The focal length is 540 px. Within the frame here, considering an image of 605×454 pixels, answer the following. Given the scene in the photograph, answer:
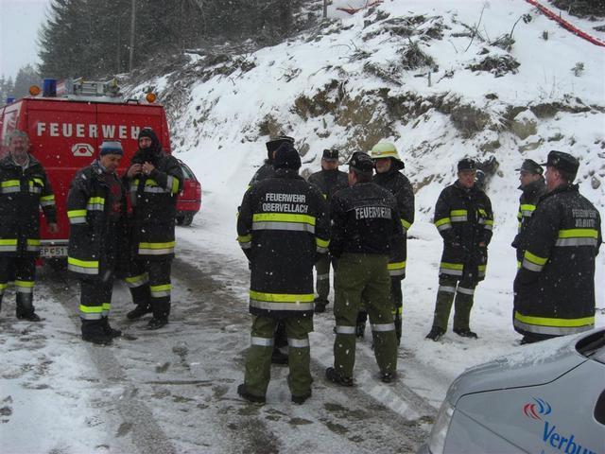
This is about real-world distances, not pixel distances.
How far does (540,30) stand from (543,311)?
15.1 meters

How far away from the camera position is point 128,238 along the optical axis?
20.2 ft

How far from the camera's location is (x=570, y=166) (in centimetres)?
414

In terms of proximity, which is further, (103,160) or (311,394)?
(103,160)

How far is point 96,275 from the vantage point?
542 centimetres

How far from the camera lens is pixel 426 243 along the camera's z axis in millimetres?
10586

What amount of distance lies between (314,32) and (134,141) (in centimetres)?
2015

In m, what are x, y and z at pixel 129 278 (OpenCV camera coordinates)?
(-2.00, 0.60, 6.29)

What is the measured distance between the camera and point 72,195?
5336 millimetres

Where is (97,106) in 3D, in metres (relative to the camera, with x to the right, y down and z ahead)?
(-2.87, -1.69, 7.60)

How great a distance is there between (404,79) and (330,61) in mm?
4414

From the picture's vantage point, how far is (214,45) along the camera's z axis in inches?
1305

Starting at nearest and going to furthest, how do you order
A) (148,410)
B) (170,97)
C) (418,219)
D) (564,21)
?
(148,410), (418,219), (564,21), (170,97)

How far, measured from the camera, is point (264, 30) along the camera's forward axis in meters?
30.1

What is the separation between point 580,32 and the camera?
53.4ft

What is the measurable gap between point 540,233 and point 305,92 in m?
15.6

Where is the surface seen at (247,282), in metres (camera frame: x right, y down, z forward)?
(-0.85, 0.85, 8.34)

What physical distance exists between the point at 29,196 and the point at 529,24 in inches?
640

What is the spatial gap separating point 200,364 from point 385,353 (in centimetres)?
170

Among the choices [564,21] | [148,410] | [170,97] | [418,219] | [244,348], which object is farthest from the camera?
[170,97]

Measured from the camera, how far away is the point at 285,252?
4.27m

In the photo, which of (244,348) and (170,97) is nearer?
(244,348)
